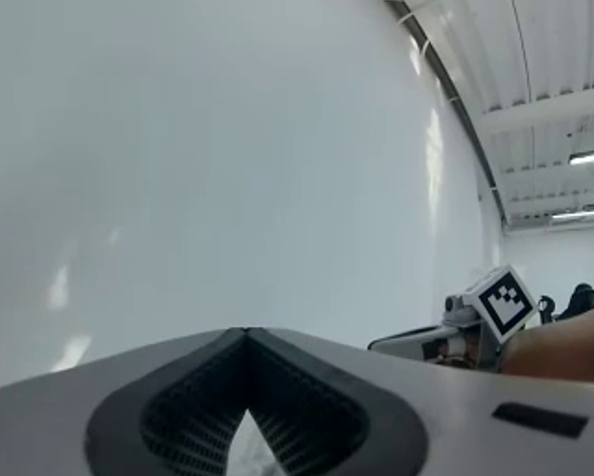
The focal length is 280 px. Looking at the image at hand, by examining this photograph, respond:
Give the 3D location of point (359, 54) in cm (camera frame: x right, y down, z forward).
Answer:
(26.1, -68.2, 93.1)

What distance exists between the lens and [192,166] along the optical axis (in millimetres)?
430

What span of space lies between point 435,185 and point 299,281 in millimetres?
1230

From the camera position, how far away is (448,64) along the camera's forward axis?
175.1 centimetres

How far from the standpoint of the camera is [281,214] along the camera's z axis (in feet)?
1.929

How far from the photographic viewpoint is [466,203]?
7.427 feet

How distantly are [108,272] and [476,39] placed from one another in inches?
102.16

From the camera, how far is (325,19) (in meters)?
0.779

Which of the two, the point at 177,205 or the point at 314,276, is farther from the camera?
the point at 314,276

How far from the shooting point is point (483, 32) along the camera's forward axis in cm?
158.0

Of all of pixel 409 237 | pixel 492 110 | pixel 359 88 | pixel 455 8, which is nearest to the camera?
pixel 359 88

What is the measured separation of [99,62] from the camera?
29.9cm

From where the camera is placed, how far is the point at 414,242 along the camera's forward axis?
3.903 feet

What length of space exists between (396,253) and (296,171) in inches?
22.92

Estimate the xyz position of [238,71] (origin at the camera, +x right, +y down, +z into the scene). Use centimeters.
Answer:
(-11.2, -34.4, 50.4)

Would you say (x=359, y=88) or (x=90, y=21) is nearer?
(x=90, y=21)

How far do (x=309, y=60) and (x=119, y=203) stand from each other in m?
0.636

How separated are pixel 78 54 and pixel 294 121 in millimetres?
471

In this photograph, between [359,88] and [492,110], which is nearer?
[359,88]

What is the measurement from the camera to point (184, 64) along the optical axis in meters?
0.410

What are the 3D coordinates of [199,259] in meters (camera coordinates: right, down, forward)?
(-0.159, 0.038, 0.443)

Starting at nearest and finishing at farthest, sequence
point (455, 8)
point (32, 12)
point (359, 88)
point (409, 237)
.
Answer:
point (32, 12) → point (359, 88) → point (409, 237) → point (455, 8)

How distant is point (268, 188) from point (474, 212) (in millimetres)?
2689
